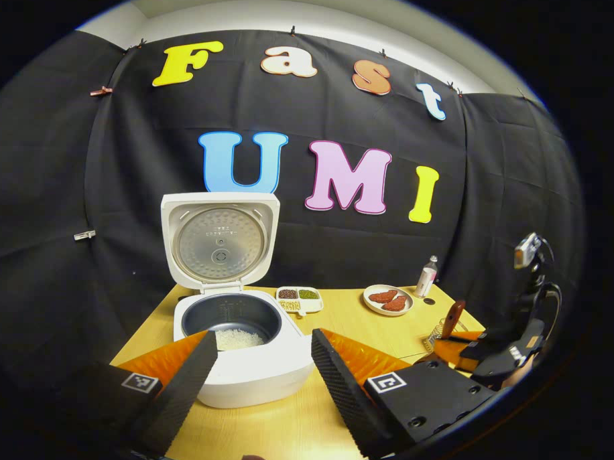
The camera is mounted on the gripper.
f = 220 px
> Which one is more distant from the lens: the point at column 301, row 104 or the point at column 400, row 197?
point at column 400, row 197
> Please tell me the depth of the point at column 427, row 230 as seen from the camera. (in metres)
0.916
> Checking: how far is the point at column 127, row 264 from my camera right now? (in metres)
0.671
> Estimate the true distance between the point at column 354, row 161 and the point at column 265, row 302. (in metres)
0.664
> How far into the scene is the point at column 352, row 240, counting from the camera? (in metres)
0.877
